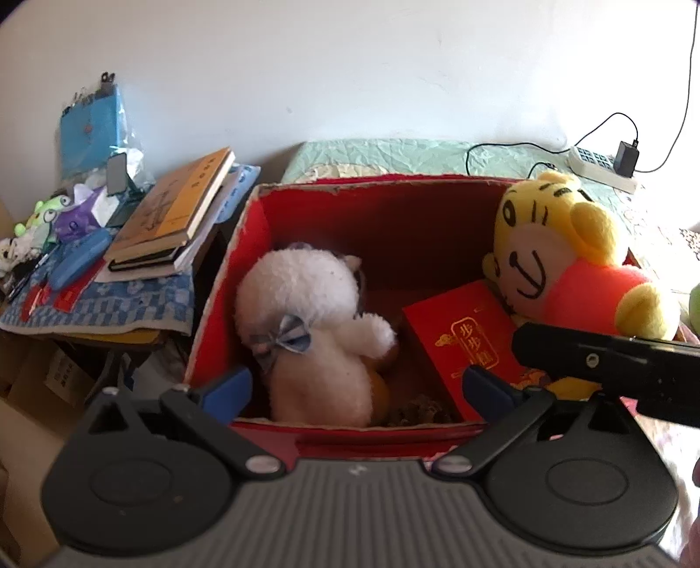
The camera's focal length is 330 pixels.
Which lies at a shorter distance from the camera: the spot at pixel (272, 163) or the spot at pixel (573, 314)? Answer: the spot at pixel (573, 314)
Identify whichever of the spot at pixel (488, 340) and the spot at pixel (390, 119) lies farther from the camera. Answer: the spot at pixel (390, 119)
I want to know how far the spot at pixel (574, 93) is from the spot at pixel (123, 402). Answer: 79.8 cm
